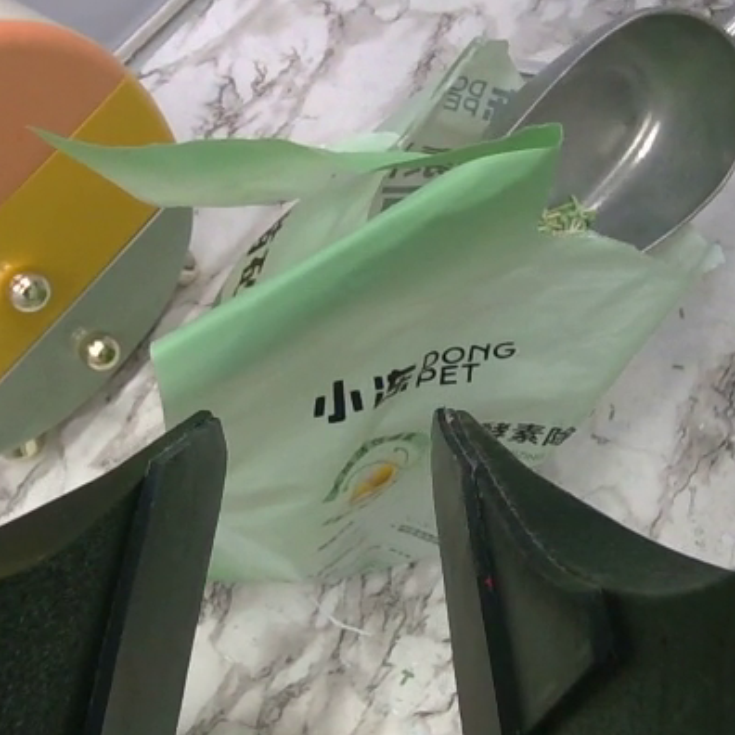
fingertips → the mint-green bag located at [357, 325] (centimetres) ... 4.1
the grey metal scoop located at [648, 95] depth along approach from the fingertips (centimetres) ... 15.1
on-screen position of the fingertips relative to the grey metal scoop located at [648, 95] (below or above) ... below
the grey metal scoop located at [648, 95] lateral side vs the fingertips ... right
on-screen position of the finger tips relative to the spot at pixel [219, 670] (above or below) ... above
